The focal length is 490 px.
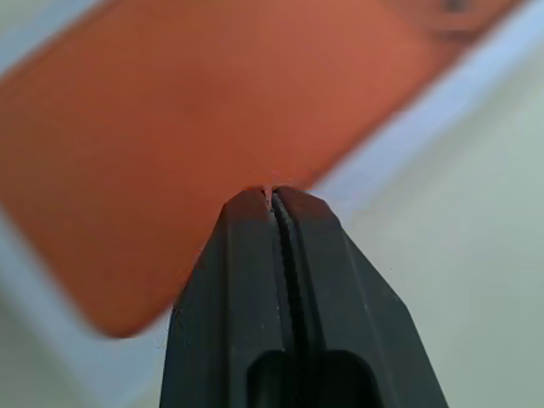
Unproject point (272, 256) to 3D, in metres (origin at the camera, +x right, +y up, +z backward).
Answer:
(0.000, -0.007, -0.071)

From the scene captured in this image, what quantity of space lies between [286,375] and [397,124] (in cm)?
8.6

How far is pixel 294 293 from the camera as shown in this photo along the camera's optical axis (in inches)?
2.69

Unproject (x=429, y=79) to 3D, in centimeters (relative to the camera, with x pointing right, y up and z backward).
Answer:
(4.3, 3.4, -13.5)

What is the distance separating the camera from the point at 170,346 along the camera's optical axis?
0.204 feet

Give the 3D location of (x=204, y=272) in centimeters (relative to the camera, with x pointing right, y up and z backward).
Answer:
(-1.0, -1.0, -7.0)

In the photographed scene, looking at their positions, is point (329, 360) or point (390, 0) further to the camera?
point (390, 0)

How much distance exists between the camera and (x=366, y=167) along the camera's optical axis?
5.08 inches

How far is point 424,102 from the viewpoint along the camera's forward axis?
0.448ft

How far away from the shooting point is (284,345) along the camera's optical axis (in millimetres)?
60

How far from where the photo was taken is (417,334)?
0.066m

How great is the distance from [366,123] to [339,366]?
7.6cm

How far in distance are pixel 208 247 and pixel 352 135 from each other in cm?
6.1

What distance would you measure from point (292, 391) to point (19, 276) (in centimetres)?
7.1

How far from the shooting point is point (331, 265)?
70 millimetres

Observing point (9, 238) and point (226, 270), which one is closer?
point (226, 270)

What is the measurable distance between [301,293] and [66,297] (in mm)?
56

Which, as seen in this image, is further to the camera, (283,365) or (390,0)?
(390,0)

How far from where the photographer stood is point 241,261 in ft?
0.226

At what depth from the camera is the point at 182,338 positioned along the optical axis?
63 mm

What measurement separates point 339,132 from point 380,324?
0.064 meters
